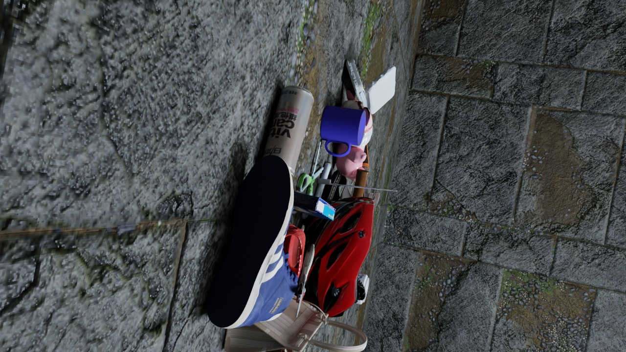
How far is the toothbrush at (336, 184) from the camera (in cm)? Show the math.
Edges: (315, 179), (395, 191)
Physical span across the line of sight: about 18.3 cm
Span in the image = sqrt((395 - 315)^2 + (191 - 179)^2) = 81 px
Focal length: about 450 px
Distance = focal length * physical span / span in the image = 450 * 18.3 / 81 = 101.7 cm
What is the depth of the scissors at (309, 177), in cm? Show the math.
Edges: (319, 140), (309, 195)
Physical span across the line of sight: about 12.1 cm
Span in the image = sqrt((319 - 309)^2 + (195 - 140)^2) = 56 px
Distance = focal length * physical span / span in the image = 450 * 12.1 / 56 = 97.2 cm
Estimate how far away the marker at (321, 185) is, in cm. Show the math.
Edges: (325, 162), (329, 219)
Physical span across the line of sight: about 13.2 cm
Span in the image = sqrt((329 - 325)^2 + (219 - 162)^2) = 57 px
Distance = focal length * physical span / span in the image = 450 * 13.2 / 57 = 104.2 cm
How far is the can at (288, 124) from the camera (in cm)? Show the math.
Edges: (311, 92), (289, 171)
Physical span across the line of sight: about 12.5 cm
Span in the image = sqrt((311 - 289)^2 + (171 - 92)^2) = 82 px
Distance = focal length * physical span / span in the image = 450 * 12.5 / 82 = 68.6 cm
